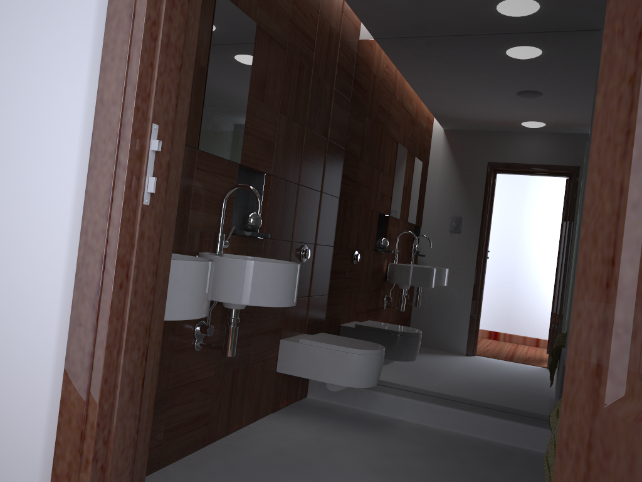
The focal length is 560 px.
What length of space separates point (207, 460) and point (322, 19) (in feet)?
7.71

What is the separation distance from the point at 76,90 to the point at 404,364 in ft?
9.10

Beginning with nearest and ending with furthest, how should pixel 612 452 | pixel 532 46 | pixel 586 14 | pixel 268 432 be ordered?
pixel 612 452
pixel 268 432
pixel 586 14
pixel 532 46

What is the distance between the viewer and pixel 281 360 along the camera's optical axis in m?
3.04

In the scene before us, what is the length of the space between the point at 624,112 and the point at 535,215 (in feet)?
9.01

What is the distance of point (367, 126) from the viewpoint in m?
3.58

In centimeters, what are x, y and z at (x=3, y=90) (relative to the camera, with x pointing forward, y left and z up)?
(110, 63, 30)

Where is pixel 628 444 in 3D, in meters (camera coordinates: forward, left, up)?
(0.50, -0.28, -0.18)

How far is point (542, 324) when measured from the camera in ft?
10.2

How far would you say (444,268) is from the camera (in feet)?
11.0

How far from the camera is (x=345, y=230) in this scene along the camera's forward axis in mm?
3605

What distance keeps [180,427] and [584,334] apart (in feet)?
6.60

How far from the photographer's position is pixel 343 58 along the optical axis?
3447 mm

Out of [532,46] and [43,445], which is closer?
[43,445]

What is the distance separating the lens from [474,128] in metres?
3.32

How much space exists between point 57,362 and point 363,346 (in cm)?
216

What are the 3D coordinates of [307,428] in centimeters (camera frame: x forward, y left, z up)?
(289, 7, -97)

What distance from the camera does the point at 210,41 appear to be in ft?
7.22

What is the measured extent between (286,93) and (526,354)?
196cm

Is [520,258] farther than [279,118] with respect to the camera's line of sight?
Yes

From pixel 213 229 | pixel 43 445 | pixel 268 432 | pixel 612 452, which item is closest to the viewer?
pixel 612 452

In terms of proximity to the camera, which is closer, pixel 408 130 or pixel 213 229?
pixel 213 229

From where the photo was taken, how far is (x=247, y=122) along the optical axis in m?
2.52
